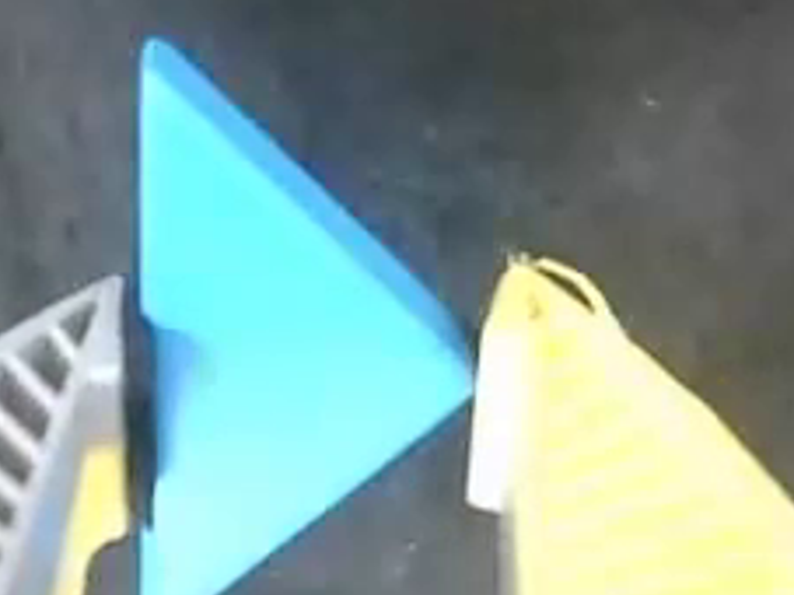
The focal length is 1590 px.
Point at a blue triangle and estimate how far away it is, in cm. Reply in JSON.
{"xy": [306, 351], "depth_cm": 12.3}
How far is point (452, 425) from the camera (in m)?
0.15
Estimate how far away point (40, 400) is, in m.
0.11
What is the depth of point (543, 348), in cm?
12.1
